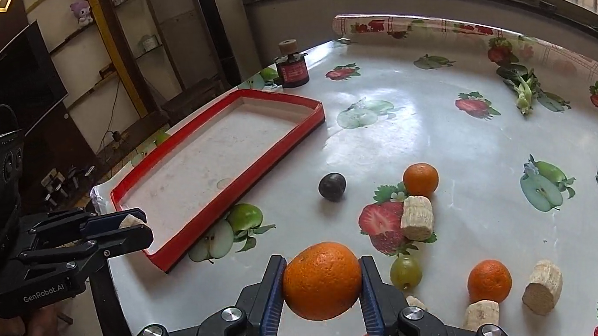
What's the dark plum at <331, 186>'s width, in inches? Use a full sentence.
The real width of the dark plum at <331, 186> is roughly 1.0 in.
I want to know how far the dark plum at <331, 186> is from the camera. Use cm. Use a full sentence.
From the viewpoint of this photo, the dark plum at <331, 186> is 26.3 cm away.
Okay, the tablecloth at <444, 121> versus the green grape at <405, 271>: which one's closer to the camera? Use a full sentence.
Out of the tablecloth at <444, 121> and the green grape at <405, 271>, closest to the camera is the green grape.
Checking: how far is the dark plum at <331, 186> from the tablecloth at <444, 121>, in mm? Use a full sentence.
The segment joining the dark plum at <331, 186> and the tablecloth at <444, 121> has a length of 198 mm.
